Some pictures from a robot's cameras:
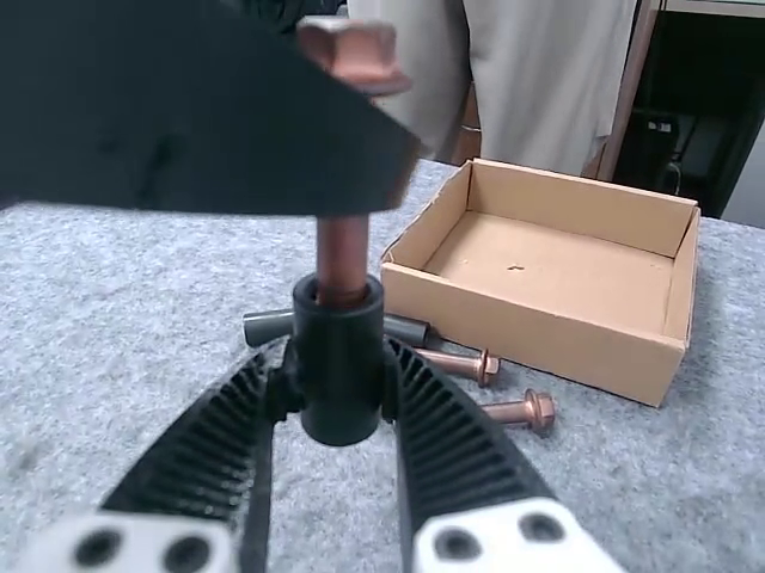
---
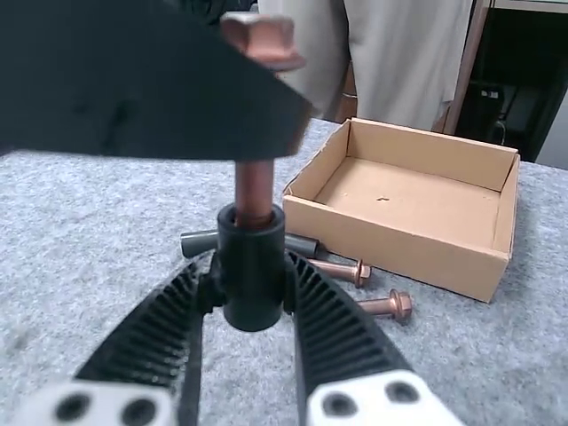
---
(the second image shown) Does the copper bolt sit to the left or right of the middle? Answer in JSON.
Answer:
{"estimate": "right"}
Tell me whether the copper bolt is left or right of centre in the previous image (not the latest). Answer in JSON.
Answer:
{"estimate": "right"}
